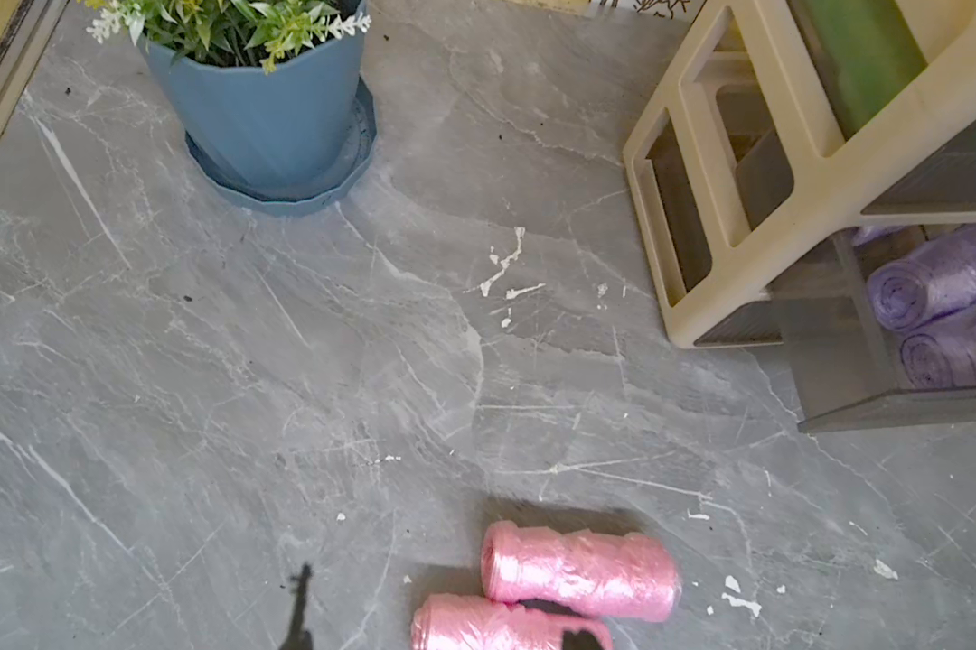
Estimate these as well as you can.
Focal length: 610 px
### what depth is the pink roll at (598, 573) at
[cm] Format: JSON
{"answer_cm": 32.1}

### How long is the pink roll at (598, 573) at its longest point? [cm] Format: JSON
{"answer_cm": 10.5}

